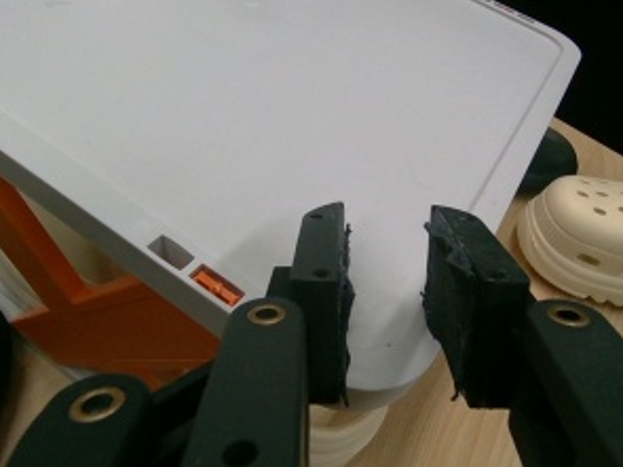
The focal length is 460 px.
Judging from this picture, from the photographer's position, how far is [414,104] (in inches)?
6.86

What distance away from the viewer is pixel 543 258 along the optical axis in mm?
348

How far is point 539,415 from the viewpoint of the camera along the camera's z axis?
0.068 metres

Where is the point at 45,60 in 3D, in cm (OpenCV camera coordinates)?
(-8.2, -5.3, 14.7)

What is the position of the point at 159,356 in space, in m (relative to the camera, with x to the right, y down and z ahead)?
(-0.050, 0.040, 0.153)

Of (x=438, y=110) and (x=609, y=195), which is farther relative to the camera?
(x=609, y=195)

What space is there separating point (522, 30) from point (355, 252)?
0.645 feet

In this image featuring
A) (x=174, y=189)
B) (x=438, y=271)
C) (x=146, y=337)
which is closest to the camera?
(x=438, y=271)

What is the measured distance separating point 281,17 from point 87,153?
11.2 cm

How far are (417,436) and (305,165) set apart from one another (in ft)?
0.638

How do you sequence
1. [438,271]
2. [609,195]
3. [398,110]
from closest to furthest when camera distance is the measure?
[438,271] < [398,110] < [609,195]

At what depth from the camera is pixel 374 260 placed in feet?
0.395

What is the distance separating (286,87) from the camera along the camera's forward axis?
0.165 meters

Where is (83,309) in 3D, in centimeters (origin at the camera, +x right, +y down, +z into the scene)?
(-7.6, 2.5, 15.7)

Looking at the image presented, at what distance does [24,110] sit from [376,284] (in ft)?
0.351

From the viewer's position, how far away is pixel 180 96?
150mm

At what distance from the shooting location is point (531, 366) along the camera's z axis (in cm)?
6.9

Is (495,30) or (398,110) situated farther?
(495,30)

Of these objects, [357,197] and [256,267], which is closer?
[256,267]

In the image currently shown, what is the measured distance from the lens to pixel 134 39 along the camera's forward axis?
16.4 centimetres

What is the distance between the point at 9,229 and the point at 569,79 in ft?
0.772

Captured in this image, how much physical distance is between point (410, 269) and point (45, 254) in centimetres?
11.4

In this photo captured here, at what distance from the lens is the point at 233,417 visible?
53mm
